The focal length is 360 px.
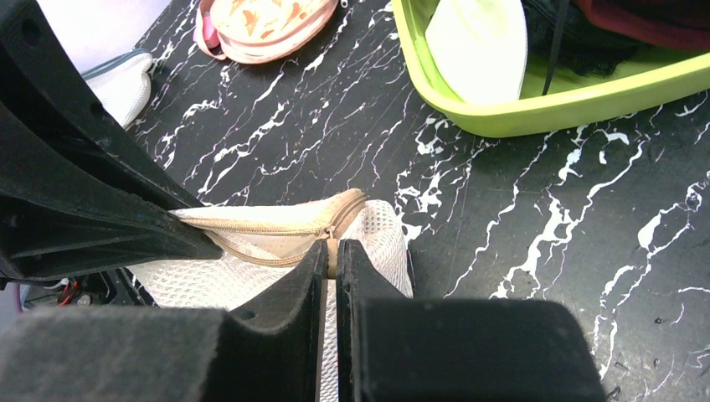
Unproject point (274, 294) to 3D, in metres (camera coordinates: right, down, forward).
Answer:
(-0.019, 0.021, 0.087)

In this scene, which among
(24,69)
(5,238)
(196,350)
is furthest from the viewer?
(5,238)

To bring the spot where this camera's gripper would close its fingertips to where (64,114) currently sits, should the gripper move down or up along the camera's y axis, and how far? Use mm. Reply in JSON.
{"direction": "up", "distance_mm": 47}

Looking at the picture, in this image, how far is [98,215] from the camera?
128mm

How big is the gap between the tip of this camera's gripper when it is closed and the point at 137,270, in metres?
0.102

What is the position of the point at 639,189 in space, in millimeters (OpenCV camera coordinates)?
(209, -11, 264)

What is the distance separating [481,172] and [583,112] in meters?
0.089

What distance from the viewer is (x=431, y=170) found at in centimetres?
33.3

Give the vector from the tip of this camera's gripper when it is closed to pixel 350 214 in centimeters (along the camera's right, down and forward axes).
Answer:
(0.6, -1.3, 1.9)

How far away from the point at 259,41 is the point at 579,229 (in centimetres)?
40.3

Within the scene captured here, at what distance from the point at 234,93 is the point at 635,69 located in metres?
0.431

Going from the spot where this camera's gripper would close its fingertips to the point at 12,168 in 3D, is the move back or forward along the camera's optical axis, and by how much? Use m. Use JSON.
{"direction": "back", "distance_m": 0.048}

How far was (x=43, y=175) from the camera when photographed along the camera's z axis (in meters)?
0.110

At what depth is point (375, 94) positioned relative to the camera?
0.388m

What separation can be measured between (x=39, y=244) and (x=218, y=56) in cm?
43.8

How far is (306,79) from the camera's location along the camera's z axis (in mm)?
436

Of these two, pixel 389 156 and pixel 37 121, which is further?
pixel 389 156

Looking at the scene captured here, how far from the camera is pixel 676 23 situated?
25.4cm

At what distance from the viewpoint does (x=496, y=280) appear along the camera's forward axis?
0.280 m

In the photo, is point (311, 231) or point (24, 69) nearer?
point (24, 69)

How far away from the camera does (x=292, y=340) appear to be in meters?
0.056

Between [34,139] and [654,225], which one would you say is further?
[654,225]

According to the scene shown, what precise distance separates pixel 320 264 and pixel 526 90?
279 mm

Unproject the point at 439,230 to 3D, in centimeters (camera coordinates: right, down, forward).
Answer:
(7.2, 2.2, 31.1)

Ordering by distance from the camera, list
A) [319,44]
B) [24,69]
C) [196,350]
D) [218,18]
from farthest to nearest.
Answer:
1. [218,18]
2. [319,44]
3. [24,69]
4. [196,350]

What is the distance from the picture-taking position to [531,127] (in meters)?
0.277

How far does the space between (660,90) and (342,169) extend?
0.255 m
